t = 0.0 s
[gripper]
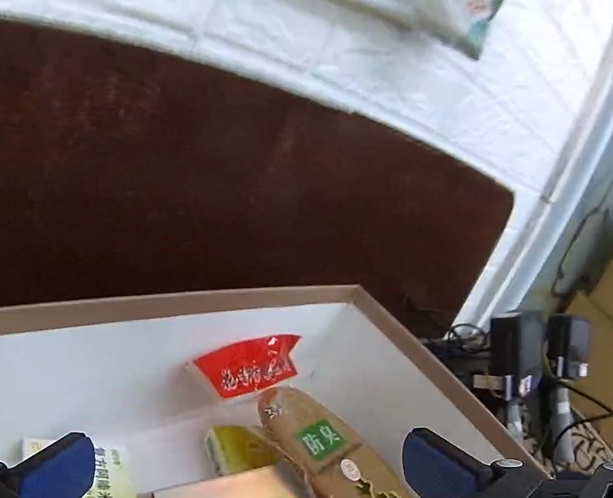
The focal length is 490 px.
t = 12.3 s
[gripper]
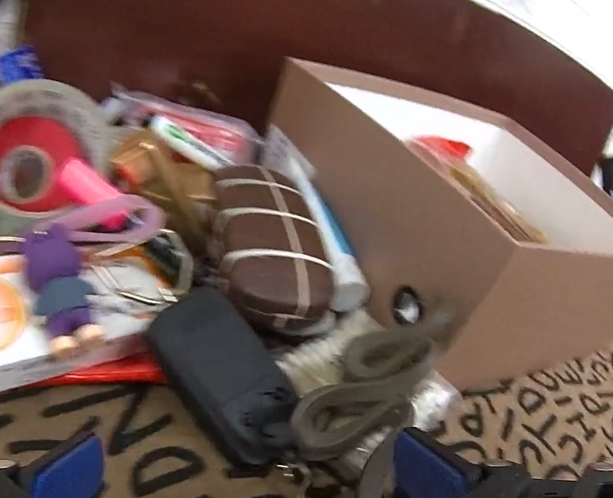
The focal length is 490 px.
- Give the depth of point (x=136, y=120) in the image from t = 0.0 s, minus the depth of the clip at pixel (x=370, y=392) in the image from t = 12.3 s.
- 2.6 inches.
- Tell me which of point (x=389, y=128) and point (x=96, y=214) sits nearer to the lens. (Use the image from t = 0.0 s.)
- Point (x=96, y=214).
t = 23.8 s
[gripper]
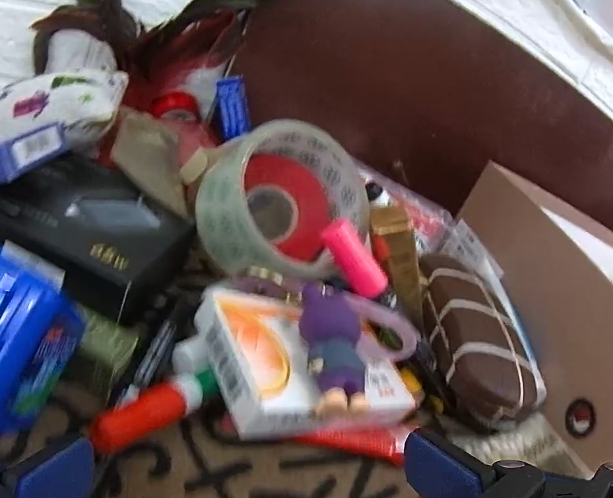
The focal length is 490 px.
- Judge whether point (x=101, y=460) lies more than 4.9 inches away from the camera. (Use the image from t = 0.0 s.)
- Yes.
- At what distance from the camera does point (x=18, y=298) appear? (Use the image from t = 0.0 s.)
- 10.4 inches.
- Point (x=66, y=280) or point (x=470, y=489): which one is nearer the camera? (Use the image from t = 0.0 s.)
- Point (x=470, y=489).
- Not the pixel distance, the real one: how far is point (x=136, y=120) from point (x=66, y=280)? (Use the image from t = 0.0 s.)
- 4.3 inches.
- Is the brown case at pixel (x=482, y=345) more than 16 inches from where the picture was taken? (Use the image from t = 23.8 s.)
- No.
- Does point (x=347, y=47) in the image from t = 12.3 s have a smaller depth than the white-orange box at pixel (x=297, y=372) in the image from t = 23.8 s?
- No.
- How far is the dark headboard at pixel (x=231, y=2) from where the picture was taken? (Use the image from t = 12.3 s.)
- 16.2 inches.
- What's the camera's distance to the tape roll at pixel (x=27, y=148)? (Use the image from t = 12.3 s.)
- 10.0 inches.
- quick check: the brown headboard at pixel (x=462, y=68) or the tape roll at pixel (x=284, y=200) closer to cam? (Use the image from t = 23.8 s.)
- The tape roll.
